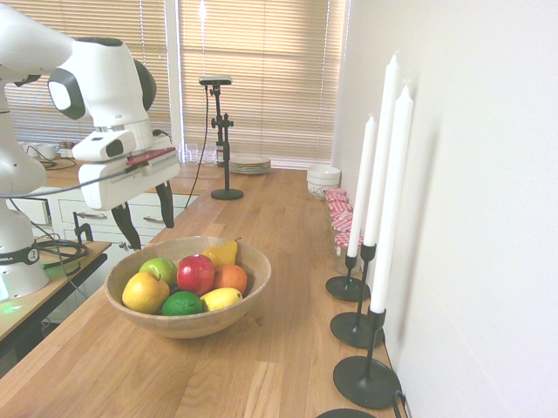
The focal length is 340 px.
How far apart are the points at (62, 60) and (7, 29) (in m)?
0.09
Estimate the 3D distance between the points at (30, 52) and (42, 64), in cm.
2.7
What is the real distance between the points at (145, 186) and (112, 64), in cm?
20.5
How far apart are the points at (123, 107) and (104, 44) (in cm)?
9.2
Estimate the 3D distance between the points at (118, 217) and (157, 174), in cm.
10.5
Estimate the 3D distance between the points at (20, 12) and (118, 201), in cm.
46.9
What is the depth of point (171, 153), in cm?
67.3
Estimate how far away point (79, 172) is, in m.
0.54
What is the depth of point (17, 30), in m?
0.65
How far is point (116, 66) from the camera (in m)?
0.52
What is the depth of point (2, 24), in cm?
64.5
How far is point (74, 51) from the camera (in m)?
0.52
